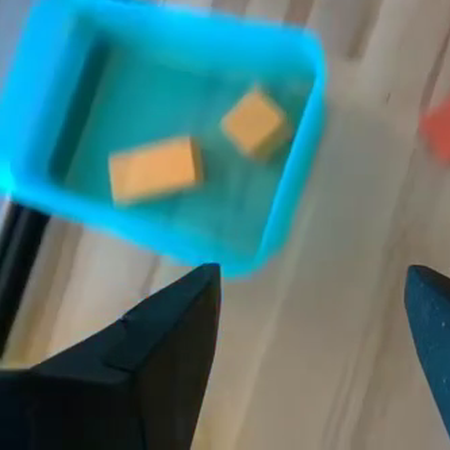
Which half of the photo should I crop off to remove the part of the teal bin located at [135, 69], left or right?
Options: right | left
left
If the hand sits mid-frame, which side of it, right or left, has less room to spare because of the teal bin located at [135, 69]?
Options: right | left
left
